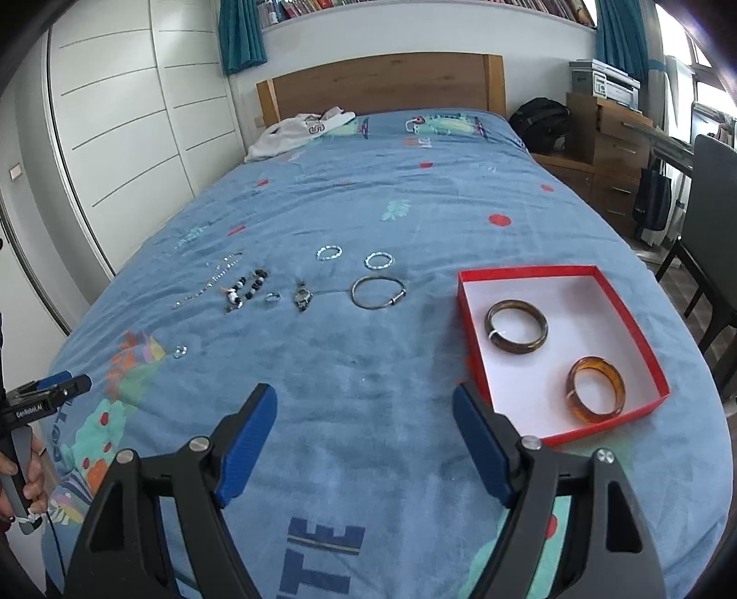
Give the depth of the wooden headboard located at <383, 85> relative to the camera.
about 129.6 centimeters
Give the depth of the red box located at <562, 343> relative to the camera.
about 25.8 centimeters
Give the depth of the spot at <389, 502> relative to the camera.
about 18.5 centimeters
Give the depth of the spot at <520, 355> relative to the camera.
about 26.1 centimeters
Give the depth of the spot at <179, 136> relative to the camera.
about 112.0 centimeters
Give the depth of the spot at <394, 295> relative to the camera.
about 35.0 centimeters
